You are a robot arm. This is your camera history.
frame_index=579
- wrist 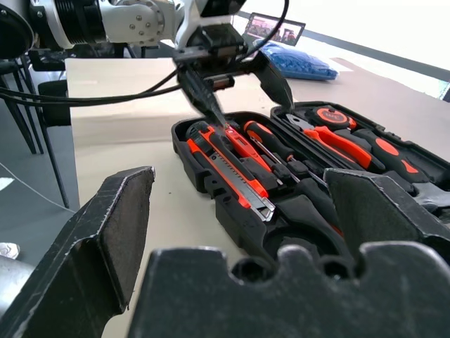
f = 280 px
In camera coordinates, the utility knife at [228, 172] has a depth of 26.6 centimetres.
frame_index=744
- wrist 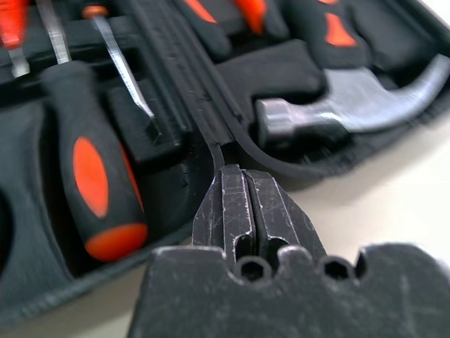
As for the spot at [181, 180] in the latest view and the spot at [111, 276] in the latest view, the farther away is the spot at [181, 180] in the latest view.
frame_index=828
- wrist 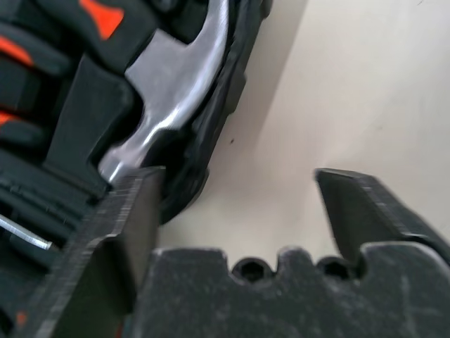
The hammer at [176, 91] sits 10.4 centimetres from the camera.
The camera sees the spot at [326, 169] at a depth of 11.3 centimetres.
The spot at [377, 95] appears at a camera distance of 11.4 centimetres.
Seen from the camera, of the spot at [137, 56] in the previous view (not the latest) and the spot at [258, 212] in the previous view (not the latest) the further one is the spot at [137, 56] in the previous view (not the latest).
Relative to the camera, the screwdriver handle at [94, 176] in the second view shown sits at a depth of 10.1 centimetres.
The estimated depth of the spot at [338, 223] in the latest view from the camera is 9.3 centimetres.
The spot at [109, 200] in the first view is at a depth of 6.7 centimetres.
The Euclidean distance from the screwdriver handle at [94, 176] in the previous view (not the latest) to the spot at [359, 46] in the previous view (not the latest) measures 12.8 centimetres.
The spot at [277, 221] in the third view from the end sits 23.0 centimetres from the camera.
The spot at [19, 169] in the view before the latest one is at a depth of 10.9 centimetres.
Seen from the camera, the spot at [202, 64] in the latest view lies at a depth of 10.2 centimetres.
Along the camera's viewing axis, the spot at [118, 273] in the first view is 6.5 centimetres out.
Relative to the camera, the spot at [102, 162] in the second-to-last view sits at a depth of 9.9 centimetres.
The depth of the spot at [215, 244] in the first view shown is 23.0 centimetres.
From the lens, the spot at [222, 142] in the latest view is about 12.5 centimetres away.
